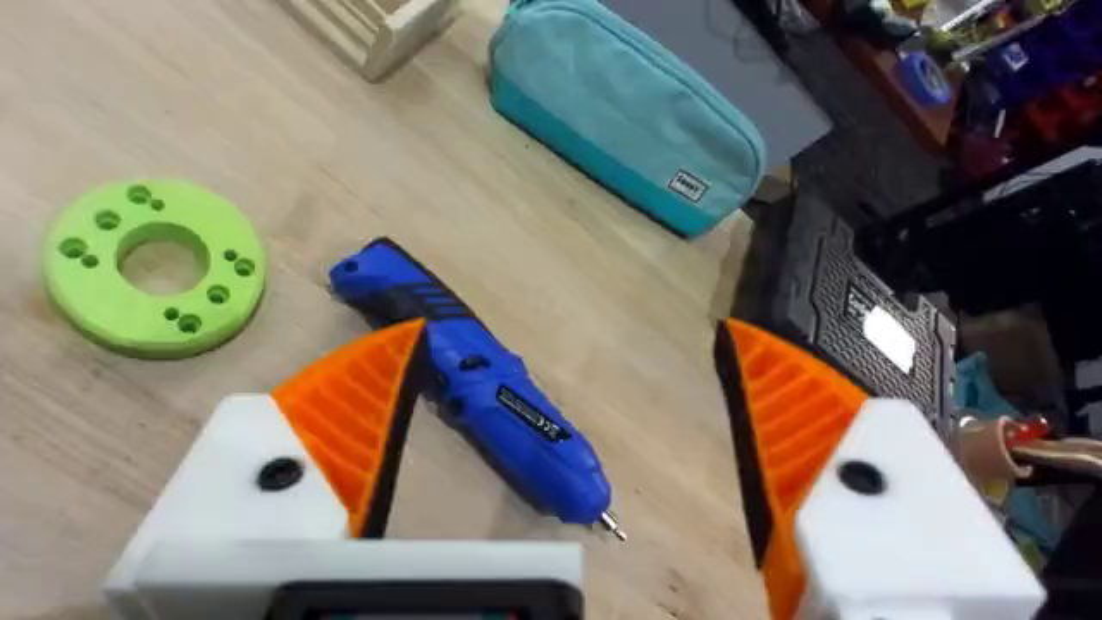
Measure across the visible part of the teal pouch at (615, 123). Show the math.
Physical size ≈ 10.5 cm
Opposite edges: (583, 169), (667, 50)
Size in pixels = √((667 − 583)² + (169 − 50)²) = 146 px
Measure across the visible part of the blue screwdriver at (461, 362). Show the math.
Physical size ≈ 23.8 cm
Opposite edges: (359, 252), (625, 538)
Size in pixels = √((625 − 359)² + (538 − 252)²) = 391 px
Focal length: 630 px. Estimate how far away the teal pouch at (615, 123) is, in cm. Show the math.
Depth = focal length × physical size ÷ size in pixels = 630 × 10.5 ÷ 146 = 45.3 cm
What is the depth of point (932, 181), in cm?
312.3
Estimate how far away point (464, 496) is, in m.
0.35
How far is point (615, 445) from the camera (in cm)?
42.4
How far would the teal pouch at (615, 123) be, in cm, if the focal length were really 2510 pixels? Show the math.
Depth = focal length × physical size ÷ size in pixels = 2510 × 10.5 ÷ 146 = 180.5 cm
